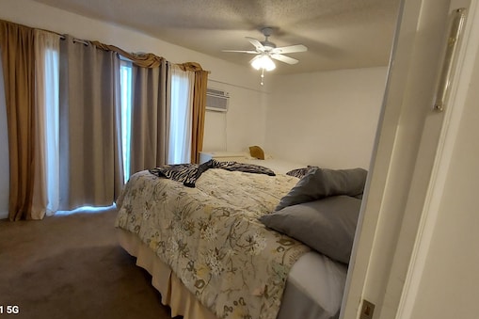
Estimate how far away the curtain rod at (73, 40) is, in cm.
282.2
